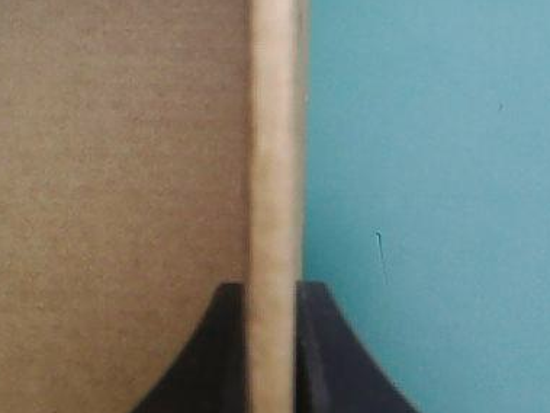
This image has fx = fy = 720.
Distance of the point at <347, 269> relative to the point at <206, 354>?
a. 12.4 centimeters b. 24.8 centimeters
b.
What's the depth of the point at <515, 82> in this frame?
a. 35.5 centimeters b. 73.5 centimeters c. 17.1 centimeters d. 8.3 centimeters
a.
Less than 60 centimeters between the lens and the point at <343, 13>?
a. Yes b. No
a.
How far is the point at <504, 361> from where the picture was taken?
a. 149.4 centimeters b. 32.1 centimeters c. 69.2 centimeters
b.
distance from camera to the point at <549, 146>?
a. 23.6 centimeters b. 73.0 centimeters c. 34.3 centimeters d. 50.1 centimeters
c.
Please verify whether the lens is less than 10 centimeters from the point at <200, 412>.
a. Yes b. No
a.
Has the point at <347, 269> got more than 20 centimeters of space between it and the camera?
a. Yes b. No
a.
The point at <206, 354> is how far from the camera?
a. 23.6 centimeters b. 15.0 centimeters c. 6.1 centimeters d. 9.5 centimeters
d.
